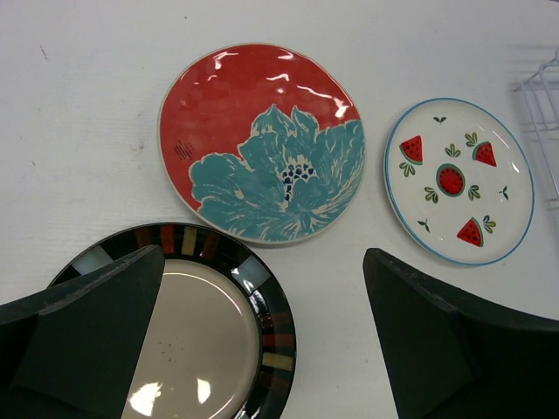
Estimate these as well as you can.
- Estimate the distance between the fingertips and the black-rimmed plate at (202,341). Use meters. No need to be exact.
- 0.20 meters
- Is the watermelon plate at (458,179) sitting left or right of the fingertips?
- Right
- Distance of the red-and-teal plate at (263,140) from the gripper fingertips, in meters? No need to be exact.
- 0.23 meters
